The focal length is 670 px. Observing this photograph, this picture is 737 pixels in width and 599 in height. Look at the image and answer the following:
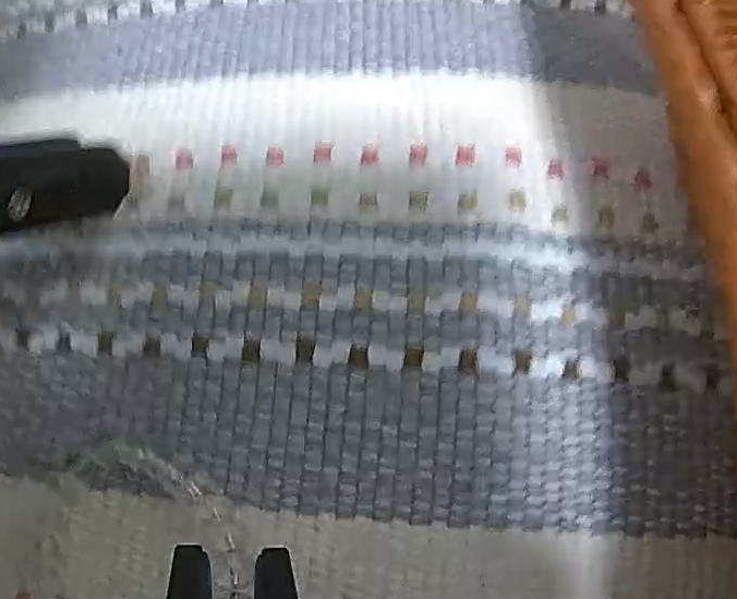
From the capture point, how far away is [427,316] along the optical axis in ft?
0.527

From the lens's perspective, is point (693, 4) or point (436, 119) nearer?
point (693, 4)

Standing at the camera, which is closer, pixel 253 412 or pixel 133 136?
pixel 253 412

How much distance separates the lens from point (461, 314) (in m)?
0.160

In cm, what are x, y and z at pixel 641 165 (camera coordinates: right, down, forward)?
(7.7, -3.9, 17.5)

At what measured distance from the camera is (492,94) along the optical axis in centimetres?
18.6

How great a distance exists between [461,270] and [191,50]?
0.367ft

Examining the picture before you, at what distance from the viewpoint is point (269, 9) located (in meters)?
0.205

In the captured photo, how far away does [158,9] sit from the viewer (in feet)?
0.687

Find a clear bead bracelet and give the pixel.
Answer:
(148, 471)

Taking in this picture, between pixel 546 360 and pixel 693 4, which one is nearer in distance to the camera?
pixel 693 4

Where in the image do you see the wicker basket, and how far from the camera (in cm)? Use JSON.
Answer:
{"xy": [715, 238], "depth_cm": 10.0}

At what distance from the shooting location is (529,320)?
0.522 feet

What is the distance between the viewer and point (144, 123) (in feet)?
0.623

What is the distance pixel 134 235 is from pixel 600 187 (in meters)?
0.126

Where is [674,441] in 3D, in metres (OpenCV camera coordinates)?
(0.075, 0.031, 0.147)

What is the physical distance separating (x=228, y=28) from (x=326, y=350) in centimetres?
11.5

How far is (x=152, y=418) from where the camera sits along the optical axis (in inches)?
6.08

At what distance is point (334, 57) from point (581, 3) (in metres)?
0.085
